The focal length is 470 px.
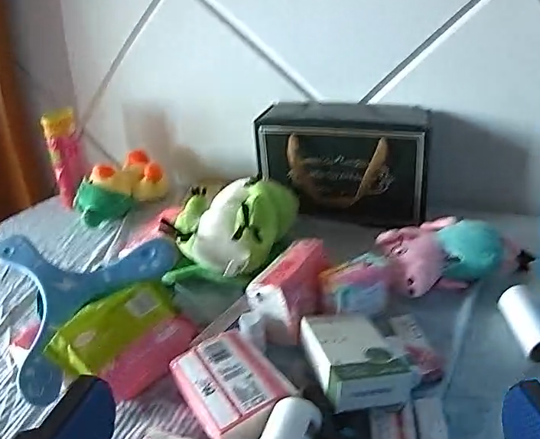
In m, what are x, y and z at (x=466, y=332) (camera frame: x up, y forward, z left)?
(-0.134, 0.516, -0.234)

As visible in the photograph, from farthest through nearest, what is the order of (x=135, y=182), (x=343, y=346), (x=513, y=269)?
1. (x=135, y=182)
2. (x=513, y=269)
3. (x=343, y=346)

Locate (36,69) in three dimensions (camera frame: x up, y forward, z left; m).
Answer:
(0.355, 0.970, 0.553)

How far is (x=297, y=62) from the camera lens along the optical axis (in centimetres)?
79.4

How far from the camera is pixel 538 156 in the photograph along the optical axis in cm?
72.7

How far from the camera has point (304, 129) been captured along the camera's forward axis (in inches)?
28.08

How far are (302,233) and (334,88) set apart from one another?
26.4 cm

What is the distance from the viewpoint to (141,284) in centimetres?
54.8

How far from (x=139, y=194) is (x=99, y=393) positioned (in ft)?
2.618

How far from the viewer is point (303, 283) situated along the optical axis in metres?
0.530

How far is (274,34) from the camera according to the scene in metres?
0.784

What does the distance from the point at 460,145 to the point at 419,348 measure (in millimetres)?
426

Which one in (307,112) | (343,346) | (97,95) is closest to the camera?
(343,346)

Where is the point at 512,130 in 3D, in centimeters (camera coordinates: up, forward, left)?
(15.9, 72.3, -41.5)

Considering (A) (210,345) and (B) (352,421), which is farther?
(A) (210,345)

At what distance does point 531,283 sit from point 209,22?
2.278 feet

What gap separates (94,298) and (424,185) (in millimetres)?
502

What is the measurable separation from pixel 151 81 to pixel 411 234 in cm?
59.8

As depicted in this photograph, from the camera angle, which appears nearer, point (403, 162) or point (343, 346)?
point (343, 346)

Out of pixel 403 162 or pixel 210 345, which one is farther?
pixel 403 162

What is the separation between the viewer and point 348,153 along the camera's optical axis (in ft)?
2.321

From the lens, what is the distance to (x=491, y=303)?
555mm

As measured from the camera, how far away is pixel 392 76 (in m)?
0.755
